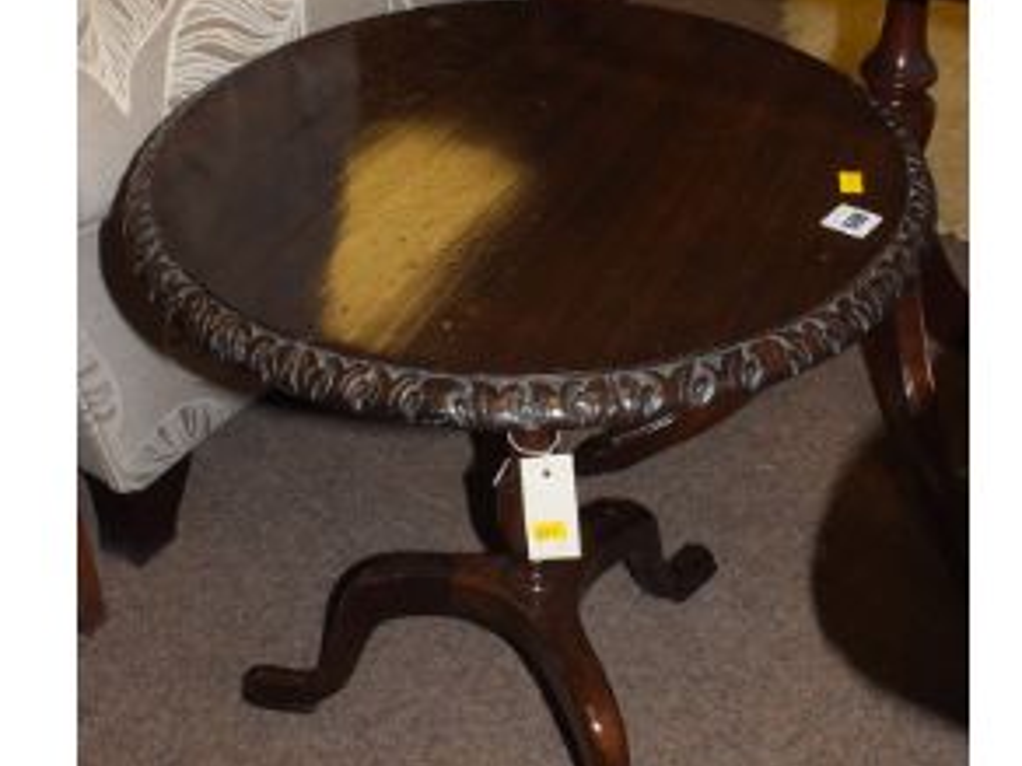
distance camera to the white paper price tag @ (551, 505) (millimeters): 1535
